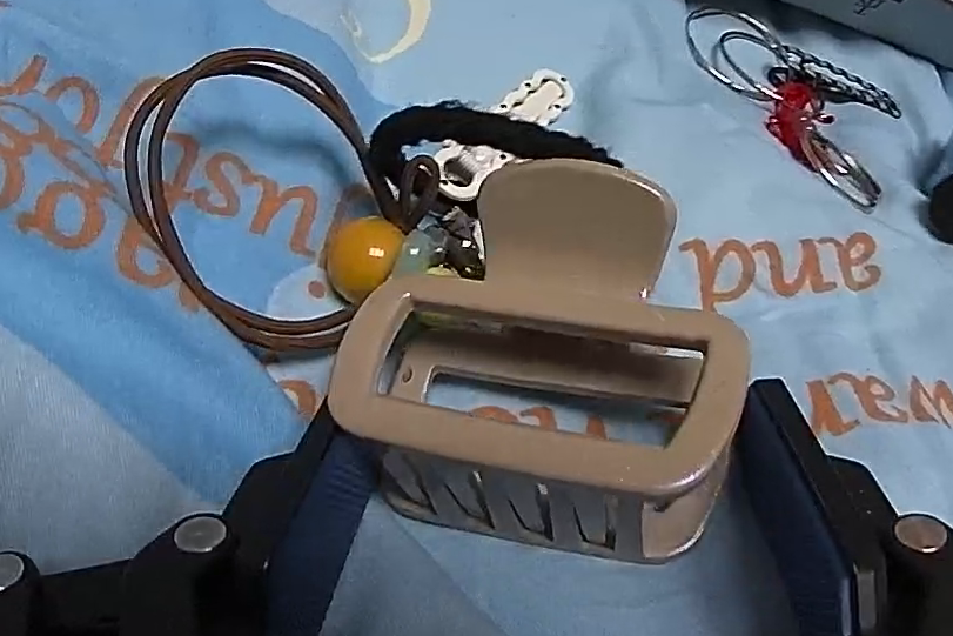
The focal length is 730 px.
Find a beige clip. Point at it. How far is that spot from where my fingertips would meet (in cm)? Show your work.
Where the fingertips would meet: at (559, 399), depth ≈ 13.1 cm
Beige clip: at (561, 310), depth ≈ 10.3 cm
Ahead = object depth - fingertip depth = 10.3 - 13.1 = -2.8 cm
Right of the fingertips ≈ 0.0 cm
Down from the fingertips ≈ -2.1 cm
Total distance = √(ahead² + right² + down²) = √((-2.8)² + 0.0² + (-2.1)²) = 3.5 cm
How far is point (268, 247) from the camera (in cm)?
12.3
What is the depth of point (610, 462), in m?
0.086
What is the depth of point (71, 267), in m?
0.087
